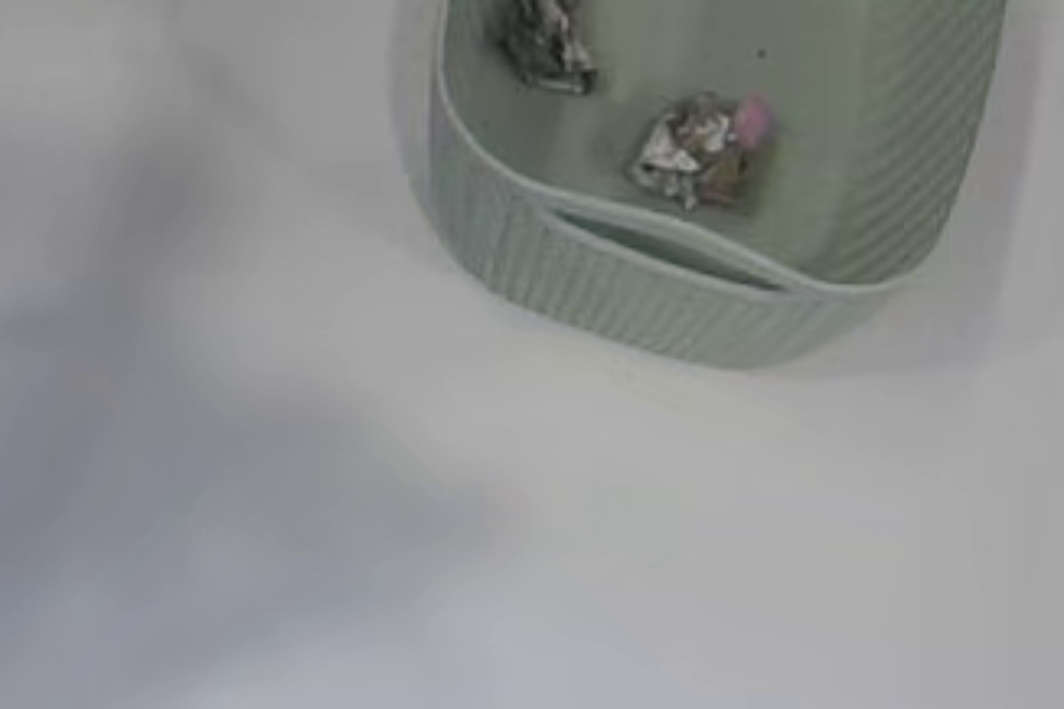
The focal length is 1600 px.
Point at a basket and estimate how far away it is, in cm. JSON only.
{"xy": [634, 279], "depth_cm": 44.4}
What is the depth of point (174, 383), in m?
0.467
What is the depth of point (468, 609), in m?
0.470
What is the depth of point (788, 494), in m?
0.508
